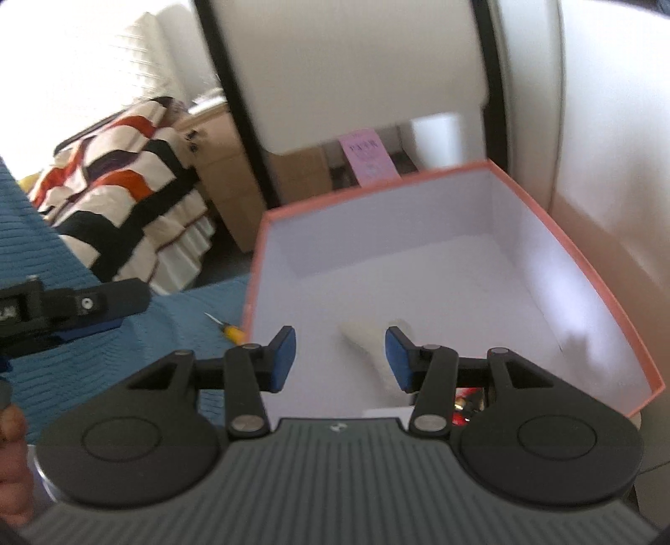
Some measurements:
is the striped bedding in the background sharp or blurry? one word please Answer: blurry
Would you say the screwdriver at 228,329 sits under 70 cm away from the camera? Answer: Yes.
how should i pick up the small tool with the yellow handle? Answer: grip it by the yellow handle and keep the thin metal tip pointed away from people.
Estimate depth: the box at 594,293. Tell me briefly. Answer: It's roughly 19.3 cm from the lens.
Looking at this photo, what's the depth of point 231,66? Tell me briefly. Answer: 28.4 cm.
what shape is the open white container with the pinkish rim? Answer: it's rectangular with straight sides.
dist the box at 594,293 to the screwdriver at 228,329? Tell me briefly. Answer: Just about 41.2 cm.
